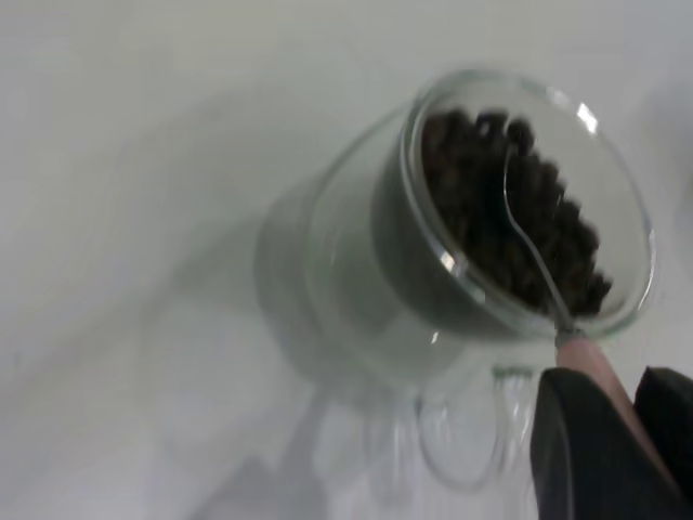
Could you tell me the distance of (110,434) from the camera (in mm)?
190

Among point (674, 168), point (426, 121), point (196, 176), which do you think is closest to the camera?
point (426, 121)

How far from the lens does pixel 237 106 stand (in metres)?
0.257

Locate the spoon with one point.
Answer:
(591, 363)

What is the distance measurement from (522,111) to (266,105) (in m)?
0.101

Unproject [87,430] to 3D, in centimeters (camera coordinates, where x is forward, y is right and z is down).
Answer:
(18.7, -7.5, 4.6)

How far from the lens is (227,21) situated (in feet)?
0.892

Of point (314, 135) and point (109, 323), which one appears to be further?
point (314, 135)

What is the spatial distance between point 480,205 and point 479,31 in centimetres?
19.1

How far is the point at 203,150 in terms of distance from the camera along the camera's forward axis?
24.2 centimetres

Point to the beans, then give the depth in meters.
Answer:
(488, 206), 0.193 meters

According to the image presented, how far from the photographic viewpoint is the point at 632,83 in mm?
397

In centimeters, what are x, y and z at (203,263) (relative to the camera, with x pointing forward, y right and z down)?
(22.4, -5.1, -0.1)

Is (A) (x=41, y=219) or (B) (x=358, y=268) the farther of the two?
(B) (x=358, y=268)

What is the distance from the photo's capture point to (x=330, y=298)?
24.0cm

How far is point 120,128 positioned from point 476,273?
13.6cm

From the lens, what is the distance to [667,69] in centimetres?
42.3

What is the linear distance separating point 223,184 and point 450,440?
12.3 centimetres

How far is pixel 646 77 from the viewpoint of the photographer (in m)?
0.407
